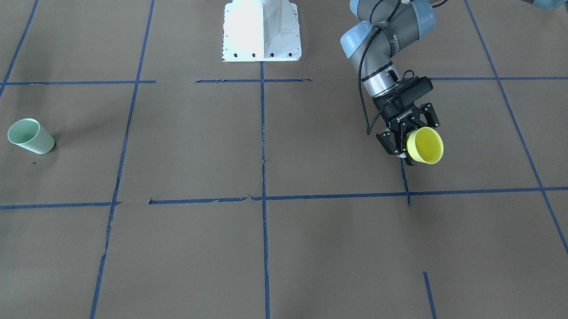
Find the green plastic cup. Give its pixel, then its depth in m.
(26, 133), 0.833 m
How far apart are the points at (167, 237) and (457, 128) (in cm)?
91.0
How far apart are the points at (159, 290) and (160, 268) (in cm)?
5.1
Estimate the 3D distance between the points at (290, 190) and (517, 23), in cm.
110.6
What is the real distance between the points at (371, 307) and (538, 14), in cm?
129.0
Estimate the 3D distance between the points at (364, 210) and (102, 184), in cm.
72.0
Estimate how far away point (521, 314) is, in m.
0.749
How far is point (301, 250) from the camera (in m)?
0.783
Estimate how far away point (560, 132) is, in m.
0.967
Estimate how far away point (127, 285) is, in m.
0.731
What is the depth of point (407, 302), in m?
0.738
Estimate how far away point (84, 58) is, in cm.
100.3
